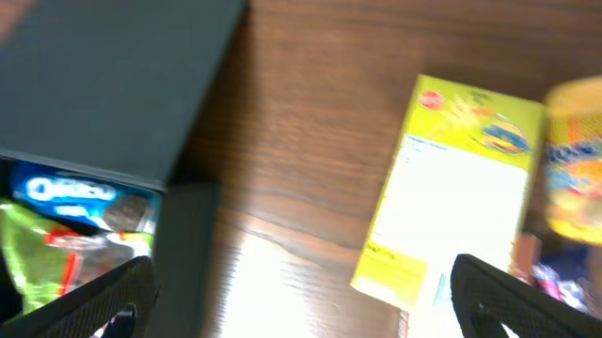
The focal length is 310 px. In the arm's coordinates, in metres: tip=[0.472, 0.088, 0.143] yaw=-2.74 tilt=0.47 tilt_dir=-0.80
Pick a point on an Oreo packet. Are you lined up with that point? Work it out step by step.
Oreo packet: pixel (66, 195)
Going straight down, the gripper lands at: (333, 213)
Error right in the picture ≈ -0.211 m
Error up in the picture ≈ 0.012 m
Picture right, in the arm's axes = (cos(yaw), sin(yaw)) = (cos(-2.74), sin(-2.74)) = (-0.920, -0.391)
Picture up, in the arm's axes = (-sin(yaw), cos(yaw)) = (0.391, -0.920)
Move = error right × picture right + error up × picture up = -0.211 × (-0.920, -0.391) + 0.012 × (0.391, -0.920) = (0.199, 0.071) m
Target = tip + move = (0.472, 0.088) + (0.199, 0.071) = (0.671, 0.159) m
Distance to move = √(0.199² + 0.071²) = 0.211 m
Lined up (within 0.02 m)? 0.211 ≥ 0.02, so no
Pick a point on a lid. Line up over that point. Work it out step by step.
Lid: pixel (109, 61)
Going straight down, the gripper lands at: (333, 213)
Error right in the picture ≈ -0.166 m
Error up in the picture ≈ 0.116 m
Picture right, in the arm's axes = (cos(yaw), sin(yaw)) = (cos(-2.74), sin(-2.74)) = (-0.920, -0.391)
Picture up, in the arm's axes = (-sin(yaw), cos(yaw)) = (0.391, -0.920)
Move = error right × picture right + error up × picture up = -0.166 × (-0.920, -0.391) + 0.116 × (0.391, -0.920) = (0.198, -0.042) m
Target = tip + move = (0.472, 0.088) + (0.198, -0.042) = (0.670, 0.046) m
Distance to move = √(0.198² + (-0.042)²) = 0.202 m
Lined up before the move (within 0.02 m)? 0.202 ≥ 0.02, so no
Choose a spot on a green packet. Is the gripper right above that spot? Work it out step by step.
Green packet: pixel (57, 258)
Going straight down, the gripper lands at: (333, 213)
Error right in the picture ≈ -0.231 m
Error up in the picture ≈ -0.042 m
Picture right, in the arm's axes = (cos(yaw), sin(yaw)) = (cos(-2.74), sin(-2.74)) = (-0.920, -0.391)
Picture up, in the arm's axes = (-sin(yaw), cos(yaw)) = (0.391, -0.920)
Move = error right × picture right + error up × picture up = -0.231 × (-0.920, -0.391) + (-0.042) × (0.391, -0.920) = (0.196, 0.129) m
Target = tip + move = (0.472, 0.088) + (0.196, 0.129) = (0.668, 0.217) m
Distance to move = √(0.196² + 0.129²) = 0.235 m
Lined up (within 0.02 m)? 0.235 ≥ 0.02, so no
